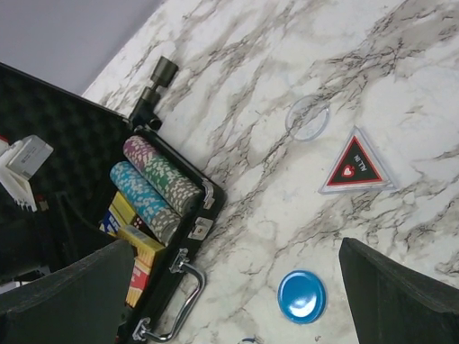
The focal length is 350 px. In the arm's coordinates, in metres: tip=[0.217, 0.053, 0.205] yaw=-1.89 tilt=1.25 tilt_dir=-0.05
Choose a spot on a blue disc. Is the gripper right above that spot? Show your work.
Blue disc: at (302, 298)
Where the gripper would land: (389, 274)
Offset right in the picture: about -0.083 m
Offset up in the picture: about -0.018 m
Picture right, in the arm's axes = (cos(yaw), sin(yaw)) = (cos(-1.89), sin(-1.89)) = (-0.314, -0.949)
Picture up, in the arm's axes = (-sin(yaw), cos(yaw)) = (0.949, -0.314)
Move = offset right * picture right + offset up * picture up = -0.083 * (-0.314, -0.949) + (-0.018) * (0.949, -0.314) = (0.009, 0.084) m
Target = tip + move = (0.217, 0.053) + (0.009, 0.084) = (0.226, 0.137) m
Length of the move = sqrt(0.009^2 + 0.084^2) = 0.084 m
Lined up (within 0.02 m)? 0.084 >= 0.02, so no
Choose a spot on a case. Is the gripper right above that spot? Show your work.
Case: at (4, 101)
Where the gripper would land: (389, 274)
Offset right in the picture: about -0.357 m
Offset up in the picture: about 0.211 m
Picture right, in the arm's axes = (cos(yaw), sin(yaw)) = (cos(-1.89), sin(-1.89)) = (-0.314, -0.949)
Picture up, in the arm's axes = (-sin(yaw), cos(yaw)) = (0.949, -0.314)
Move = offset right * picture right + offset up * picture up = -0.357 * (-0.314, -0.949) + 0.211 * (0.949, -0.314) = (0.312, 0.273) m
Target = tip + move = (0.217, 0.053) + (0.312, 0.273) = (0.529, 0.326) m
Length of the move = sqrt(0.312^2 + 0.273^2) = 0.415 m
Lined up (within 0.02 m)? 0.415 >= 0.02, so no
